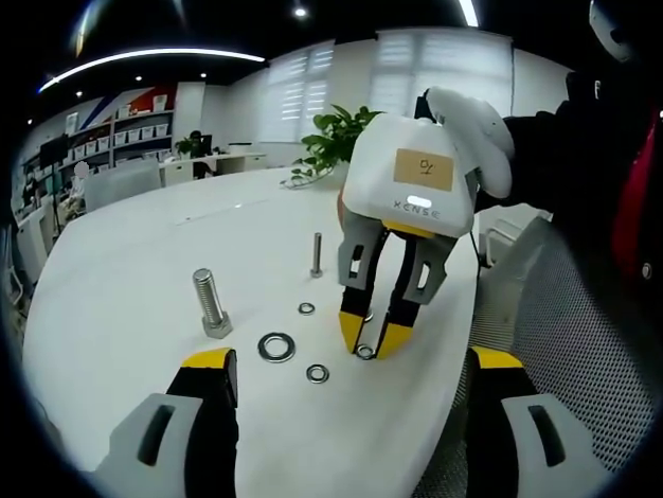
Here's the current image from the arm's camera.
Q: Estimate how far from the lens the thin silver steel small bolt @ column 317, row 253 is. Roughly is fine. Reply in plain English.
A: The camera is 293 millimeters from the thin silver steel small bolt @ column 317, row 253.
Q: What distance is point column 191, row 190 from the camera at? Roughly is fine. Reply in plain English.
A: 744 millimeters from the camera.
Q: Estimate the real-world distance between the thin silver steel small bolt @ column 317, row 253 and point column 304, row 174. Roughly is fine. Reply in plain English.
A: They're about 623 millimeters apart.
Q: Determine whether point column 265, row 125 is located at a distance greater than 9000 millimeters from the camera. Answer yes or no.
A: no
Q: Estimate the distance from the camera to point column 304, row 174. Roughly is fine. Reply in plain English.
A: Point column 304, row 174 sits about 833 millimeters away.
